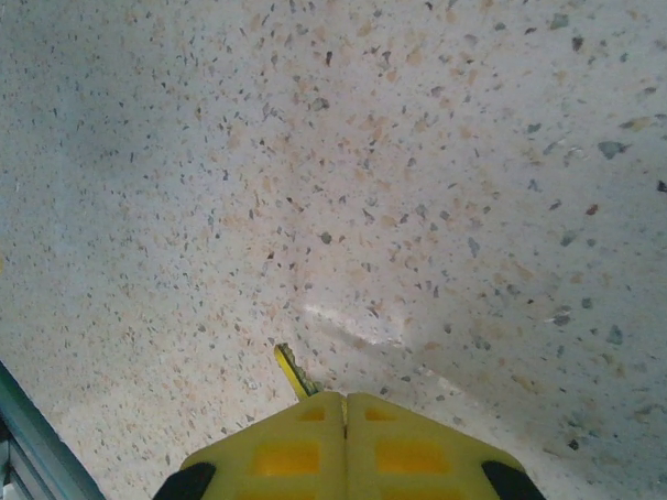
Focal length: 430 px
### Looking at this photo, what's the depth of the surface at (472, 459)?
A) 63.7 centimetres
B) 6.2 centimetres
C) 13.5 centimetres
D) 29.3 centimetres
B

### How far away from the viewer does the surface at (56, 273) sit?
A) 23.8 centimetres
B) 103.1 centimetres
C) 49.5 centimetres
A

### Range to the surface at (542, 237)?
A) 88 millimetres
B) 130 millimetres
A

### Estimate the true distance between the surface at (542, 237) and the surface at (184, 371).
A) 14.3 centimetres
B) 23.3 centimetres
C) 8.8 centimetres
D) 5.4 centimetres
A

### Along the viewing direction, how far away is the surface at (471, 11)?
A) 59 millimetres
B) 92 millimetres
B

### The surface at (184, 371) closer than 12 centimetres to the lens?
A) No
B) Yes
A

